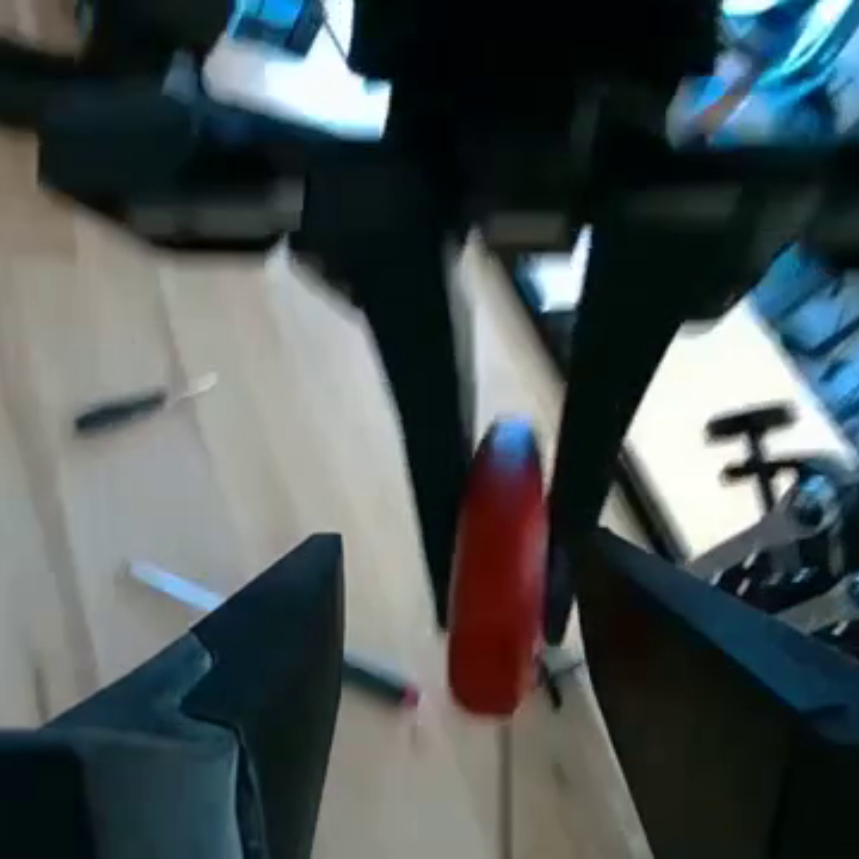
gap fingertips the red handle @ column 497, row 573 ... 1.0 centimetres
